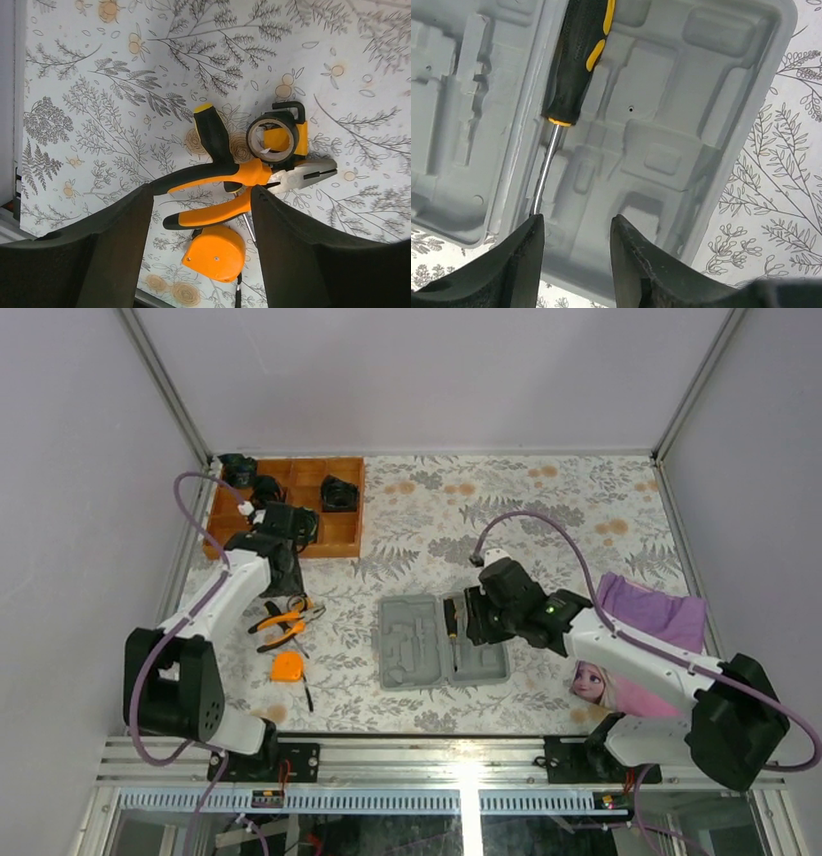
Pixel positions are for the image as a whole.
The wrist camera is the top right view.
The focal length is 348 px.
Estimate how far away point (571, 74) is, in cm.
19.7
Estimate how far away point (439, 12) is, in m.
0.229
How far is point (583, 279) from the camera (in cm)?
23.9
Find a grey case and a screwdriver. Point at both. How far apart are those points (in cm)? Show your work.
Grey case: pixel (708, 94), depth ≈ 19.9 cm
Screwdriver: pixel (579, 41), depth ≈ 19.0 cm
Difference across the image ≈ 7.9 cm
Depth difference = 19.9 - 19.0 = 0.9 cm
Total distance = √(difference across the image² + depth difference²) = √(7.9² + 0.9²) = 8.0 cm
